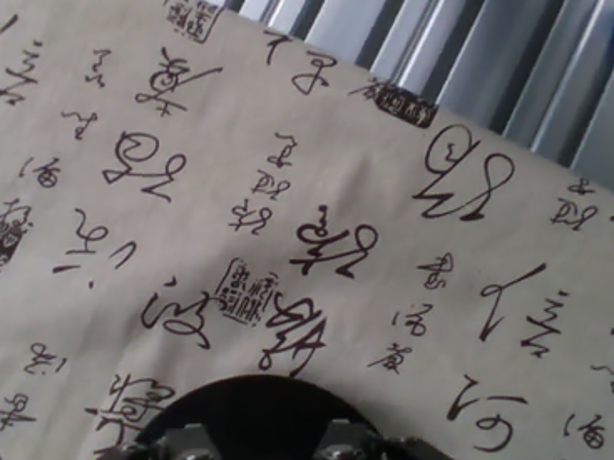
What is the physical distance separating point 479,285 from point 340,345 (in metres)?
0.077

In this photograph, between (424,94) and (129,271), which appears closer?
(129,271)

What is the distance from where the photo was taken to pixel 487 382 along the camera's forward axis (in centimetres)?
37.9

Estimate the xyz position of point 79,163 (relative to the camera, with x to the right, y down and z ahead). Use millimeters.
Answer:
(-119, -35, 392)

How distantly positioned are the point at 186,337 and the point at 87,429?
66 mm

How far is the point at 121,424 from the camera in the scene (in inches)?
14.71

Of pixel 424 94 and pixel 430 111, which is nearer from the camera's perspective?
pixel 430 111

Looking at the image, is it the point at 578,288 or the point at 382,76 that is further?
the point at 382,76

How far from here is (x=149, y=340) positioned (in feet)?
1.246

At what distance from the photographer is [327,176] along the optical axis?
386 mm

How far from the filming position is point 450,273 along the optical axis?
387 mm

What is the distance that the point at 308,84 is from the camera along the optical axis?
1.267 ft

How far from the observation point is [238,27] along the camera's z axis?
391mm

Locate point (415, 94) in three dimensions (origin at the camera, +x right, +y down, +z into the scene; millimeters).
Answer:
(55, -69, 387)

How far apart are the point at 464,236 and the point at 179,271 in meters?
0.145

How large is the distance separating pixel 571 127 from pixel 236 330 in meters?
0.210

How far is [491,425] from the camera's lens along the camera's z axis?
374 millimetres

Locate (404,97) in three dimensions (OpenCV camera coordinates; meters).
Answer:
(0.049, -0.067, 0.386)

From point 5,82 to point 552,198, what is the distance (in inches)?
11.40

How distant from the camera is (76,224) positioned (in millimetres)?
386

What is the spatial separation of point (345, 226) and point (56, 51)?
179 millimetres
